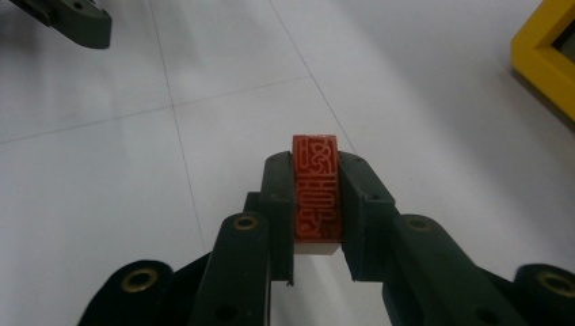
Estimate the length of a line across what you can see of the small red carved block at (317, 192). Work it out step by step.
Real size ≈ 3.5 cm
Edges: (315, 137), (319, 243)
Size in pixels = √((319 - 315)² + (243 - 137)²) = 106 px
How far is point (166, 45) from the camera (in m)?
0.207
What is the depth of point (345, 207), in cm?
8.6
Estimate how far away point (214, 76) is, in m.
0.195
